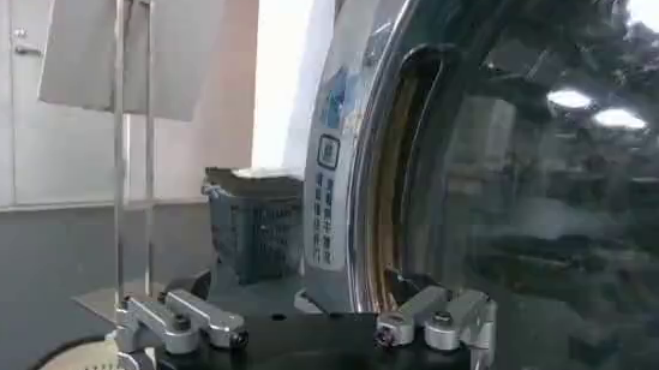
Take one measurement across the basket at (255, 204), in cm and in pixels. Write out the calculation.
True size ≈ 42.5 cm
Edge pixels: (252, 178), (252, 282)
Size in the image = 282 - 178 = 104 px
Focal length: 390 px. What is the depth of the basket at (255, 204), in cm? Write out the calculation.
Distance from the camera = focal length · true size / size in the image = 390 · 42.5 / 104 = 159.4 cm
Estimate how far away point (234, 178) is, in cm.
165.8
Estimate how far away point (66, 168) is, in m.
2.850
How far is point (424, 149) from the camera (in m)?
0.246
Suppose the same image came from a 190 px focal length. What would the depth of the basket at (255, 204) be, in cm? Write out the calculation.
Distance from the camera = focal length · true size / size in the image = 190 · 42.5 / 104 = 77.6 cm
